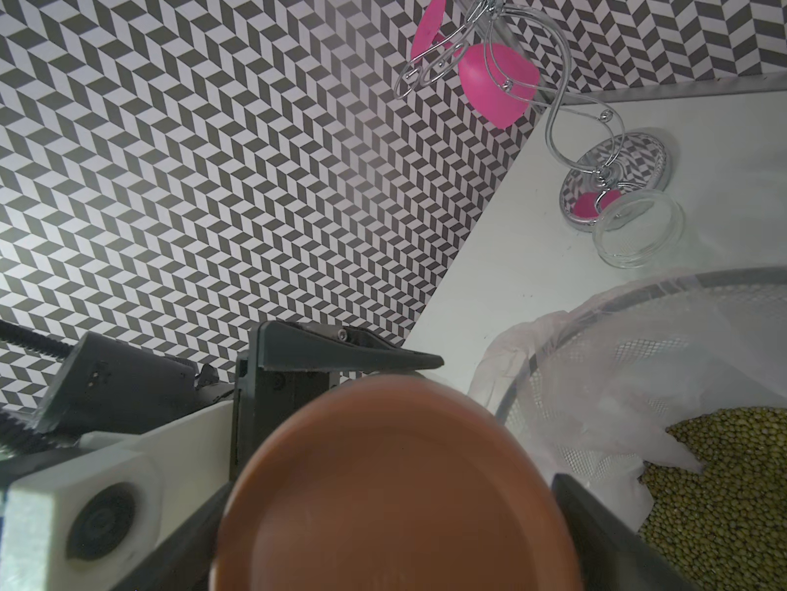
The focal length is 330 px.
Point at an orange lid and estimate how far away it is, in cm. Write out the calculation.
Position in the image: (390, 485)
Edges: (236, 482), (545, 482)
Size in pixels = 545 - 236 = 309 px
Actual size ~ 7.0 cm
Distance from the camera = focal length * actual size / size in pixels = 330 * 7.0 / 309 = 7.5 cm
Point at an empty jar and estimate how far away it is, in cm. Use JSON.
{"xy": [639, 230], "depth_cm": 44.7}
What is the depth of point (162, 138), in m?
0.509
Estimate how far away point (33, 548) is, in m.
0.090
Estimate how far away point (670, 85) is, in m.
0.487
